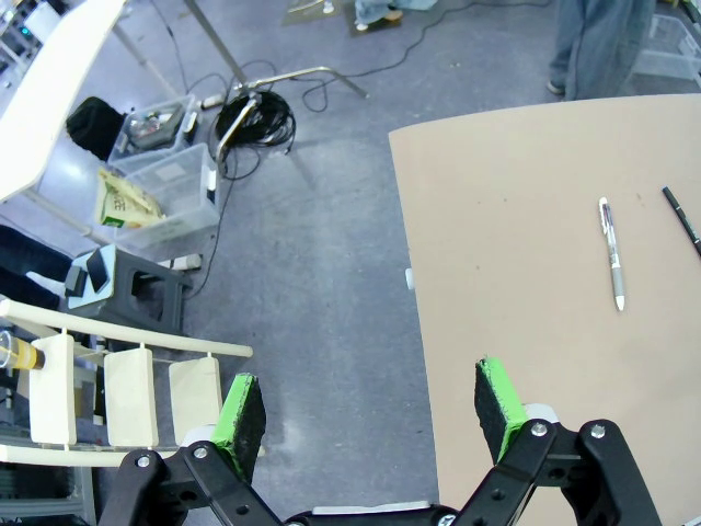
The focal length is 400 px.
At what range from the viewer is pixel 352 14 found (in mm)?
2004

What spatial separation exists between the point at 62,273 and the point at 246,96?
128.1 cm

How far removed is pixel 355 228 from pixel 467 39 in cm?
116.8

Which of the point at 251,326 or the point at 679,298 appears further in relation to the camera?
the point at 251,326

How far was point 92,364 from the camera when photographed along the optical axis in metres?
1.597

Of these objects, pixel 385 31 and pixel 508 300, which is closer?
pixel 508 300

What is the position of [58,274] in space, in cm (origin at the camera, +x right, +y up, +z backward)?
(-145.1, -3.2, -160.5)

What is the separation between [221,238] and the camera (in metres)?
1.684

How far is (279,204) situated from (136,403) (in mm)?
987

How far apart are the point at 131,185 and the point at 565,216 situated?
183.6cm

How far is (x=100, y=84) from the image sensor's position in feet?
8.574

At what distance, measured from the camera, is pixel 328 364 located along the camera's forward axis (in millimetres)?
1380

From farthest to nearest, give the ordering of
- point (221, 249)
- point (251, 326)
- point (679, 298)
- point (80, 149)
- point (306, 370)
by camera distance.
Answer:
point (80, 149)
point (221, 249)
point (251, 326)
point (306, 370)
point (679, 298)

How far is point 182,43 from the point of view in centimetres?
245.4

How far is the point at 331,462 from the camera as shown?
49.51 inches

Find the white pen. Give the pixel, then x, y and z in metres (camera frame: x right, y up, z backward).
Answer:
(612, 252), at (0.314, 0.019, -0.402)

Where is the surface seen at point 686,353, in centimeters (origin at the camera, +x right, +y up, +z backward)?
(39.9, -10.1, -34.0)

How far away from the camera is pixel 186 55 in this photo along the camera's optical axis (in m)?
2.367
